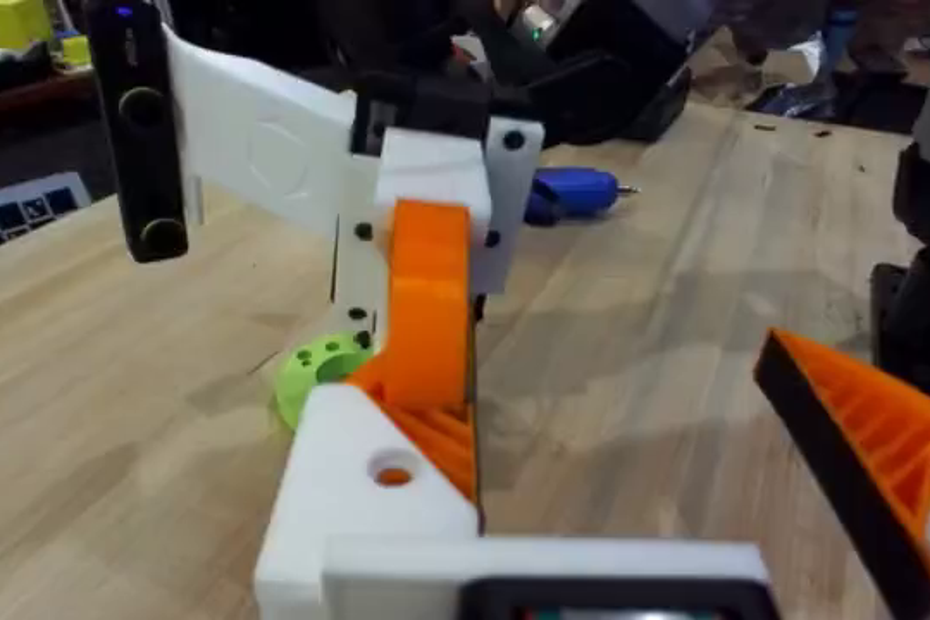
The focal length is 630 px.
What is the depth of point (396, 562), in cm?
10.3
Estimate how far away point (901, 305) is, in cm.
44.0
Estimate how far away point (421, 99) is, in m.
0.216
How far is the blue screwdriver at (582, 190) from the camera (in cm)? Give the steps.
Physical size ≈ 4.7 cm
Edge pixels: (582, 167), (582, 217)
Size in the image = 217 - 167 = 50 px
Depth = focal length * physical size / size in the image = 630 * 4.7 / 50 = 59.2 cm
